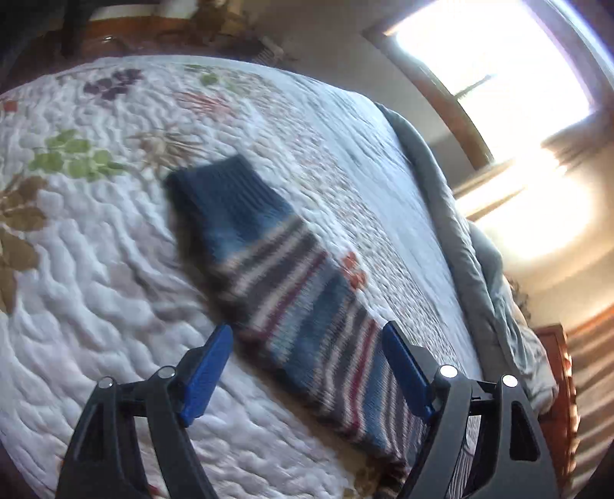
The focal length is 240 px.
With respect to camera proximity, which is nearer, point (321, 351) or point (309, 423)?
point (309, 423)

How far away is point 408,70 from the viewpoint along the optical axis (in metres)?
1.18

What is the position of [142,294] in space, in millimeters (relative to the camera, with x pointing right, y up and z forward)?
(-102, -20, 119)

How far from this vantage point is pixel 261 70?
397 millimetres

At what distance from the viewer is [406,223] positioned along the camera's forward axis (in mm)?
615

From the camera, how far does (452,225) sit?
2.605 ft

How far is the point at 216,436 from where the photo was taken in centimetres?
11.0

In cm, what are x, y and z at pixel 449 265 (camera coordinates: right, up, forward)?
(54.6, -1.7, 78.3)

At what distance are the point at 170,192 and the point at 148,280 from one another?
0.251 feet

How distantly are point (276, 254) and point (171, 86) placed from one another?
25.5 centimetres

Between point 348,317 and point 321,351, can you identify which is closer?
point 321,351

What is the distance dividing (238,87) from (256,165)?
0.616 feet

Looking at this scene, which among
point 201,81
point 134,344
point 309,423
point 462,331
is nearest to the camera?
point 134,344

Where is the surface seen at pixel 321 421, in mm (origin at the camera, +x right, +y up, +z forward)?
(12, -137, 168)

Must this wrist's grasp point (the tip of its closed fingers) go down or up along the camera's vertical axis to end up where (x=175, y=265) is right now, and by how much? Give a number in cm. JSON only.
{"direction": "up", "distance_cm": 3.2}

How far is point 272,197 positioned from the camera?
0.23 m

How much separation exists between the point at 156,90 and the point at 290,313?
293 mm

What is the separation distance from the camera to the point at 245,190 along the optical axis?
21.2cm

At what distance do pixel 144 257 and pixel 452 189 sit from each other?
1788mm

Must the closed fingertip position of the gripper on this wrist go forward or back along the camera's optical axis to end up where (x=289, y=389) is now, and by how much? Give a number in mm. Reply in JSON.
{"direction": "forward", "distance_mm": 31}

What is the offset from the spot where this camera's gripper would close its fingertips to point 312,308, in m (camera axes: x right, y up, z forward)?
(0.005, -0.008, 0.082)

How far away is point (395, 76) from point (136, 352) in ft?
6.42

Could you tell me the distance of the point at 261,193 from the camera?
22.6 centimetres

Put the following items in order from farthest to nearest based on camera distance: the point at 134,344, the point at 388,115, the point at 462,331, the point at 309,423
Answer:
the point at 388,115
the point at 462,331
the point at 309,423
the point at 134,344

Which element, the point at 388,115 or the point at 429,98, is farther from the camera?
the point at 429,98

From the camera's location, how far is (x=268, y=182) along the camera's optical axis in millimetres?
250

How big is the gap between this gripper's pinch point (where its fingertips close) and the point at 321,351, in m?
0.08
